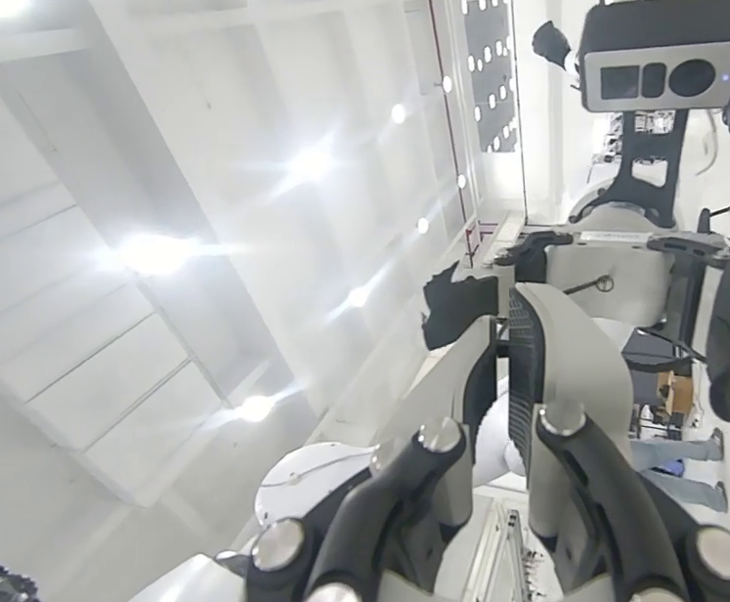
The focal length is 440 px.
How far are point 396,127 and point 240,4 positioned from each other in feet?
7.116

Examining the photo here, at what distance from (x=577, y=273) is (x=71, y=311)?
4818 millimetres

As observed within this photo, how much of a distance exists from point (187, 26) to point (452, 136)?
3.955 m

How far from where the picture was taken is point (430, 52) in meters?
6.762

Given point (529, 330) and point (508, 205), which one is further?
point (508, 205)

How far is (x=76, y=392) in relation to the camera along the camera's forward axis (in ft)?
14.607

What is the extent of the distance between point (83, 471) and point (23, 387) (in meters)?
0.837

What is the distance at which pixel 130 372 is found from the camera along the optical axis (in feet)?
15.389

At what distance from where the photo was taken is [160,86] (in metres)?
4.568

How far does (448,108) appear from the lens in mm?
7109

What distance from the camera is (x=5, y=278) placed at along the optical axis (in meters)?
4.162

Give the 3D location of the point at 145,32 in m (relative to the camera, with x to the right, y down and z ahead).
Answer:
(-1.703, -2.253, 4.496)

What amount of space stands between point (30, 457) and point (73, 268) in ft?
4.921

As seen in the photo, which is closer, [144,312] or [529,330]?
[529,330]

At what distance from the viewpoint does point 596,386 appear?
8.4 centimetres

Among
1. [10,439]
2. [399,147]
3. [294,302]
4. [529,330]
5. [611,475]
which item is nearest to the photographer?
[611,475]

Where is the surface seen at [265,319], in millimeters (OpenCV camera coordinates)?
(-973, 208, 5291)

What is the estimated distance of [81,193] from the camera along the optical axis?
4418mm

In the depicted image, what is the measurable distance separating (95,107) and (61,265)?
4.297ft

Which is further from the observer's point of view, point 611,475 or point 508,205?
point 508,205

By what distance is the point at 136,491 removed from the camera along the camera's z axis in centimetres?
474.7

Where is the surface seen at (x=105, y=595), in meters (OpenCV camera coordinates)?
(-2.085, 2.550, 4.543)

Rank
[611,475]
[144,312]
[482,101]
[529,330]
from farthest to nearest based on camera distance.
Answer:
[482,101] > [144,312] > [529,330] > [611,475]
